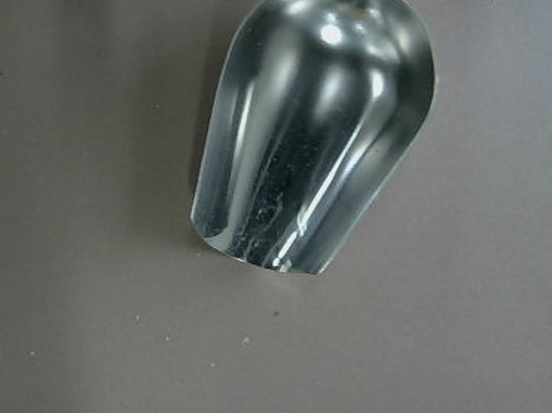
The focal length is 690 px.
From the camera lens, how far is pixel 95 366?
348mm

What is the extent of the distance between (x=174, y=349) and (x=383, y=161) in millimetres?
141

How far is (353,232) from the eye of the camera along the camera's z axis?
0.363 meters

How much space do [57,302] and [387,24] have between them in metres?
0.208

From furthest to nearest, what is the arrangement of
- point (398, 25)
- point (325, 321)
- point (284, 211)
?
point (325, 321), point (284, 211), point (398, 25)

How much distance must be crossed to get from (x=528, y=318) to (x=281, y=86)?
18.8 cm

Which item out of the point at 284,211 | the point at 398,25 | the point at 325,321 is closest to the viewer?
the point at 398,25

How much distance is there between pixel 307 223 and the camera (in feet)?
1.107

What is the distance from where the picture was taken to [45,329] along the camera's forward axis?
341mm

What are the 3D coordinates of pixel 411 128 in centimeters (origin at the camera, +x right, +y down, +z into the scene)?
(6.4, -3.7, 32.9)

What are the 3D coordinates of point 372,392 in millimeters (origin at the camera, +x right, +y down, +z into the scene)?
(50, 97, 376)

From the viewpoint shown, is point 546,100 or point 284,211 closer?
point 284,211

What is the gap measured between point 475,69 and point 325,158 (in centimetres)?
10.1

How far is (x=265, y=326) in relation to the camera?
0.361 meters

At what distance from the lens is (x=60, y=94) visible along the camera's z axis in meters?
0.329

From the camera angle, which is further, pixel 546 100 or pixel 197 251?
pixel 546 100

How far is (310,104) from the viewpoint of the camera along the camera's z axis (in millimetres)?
322

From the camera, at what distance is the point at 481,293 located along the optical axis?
380 mm

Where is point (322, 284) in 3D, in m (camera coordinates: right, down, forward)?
(0.024, 0.040, 0.364)

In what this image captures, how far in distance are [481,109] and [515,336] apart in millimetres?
123

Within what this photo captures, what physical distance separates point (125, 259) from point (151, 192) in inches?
1.41

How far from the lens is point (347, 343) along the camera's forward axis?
37.0 centimetres

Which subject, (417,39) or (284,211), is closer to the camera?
(417,39)
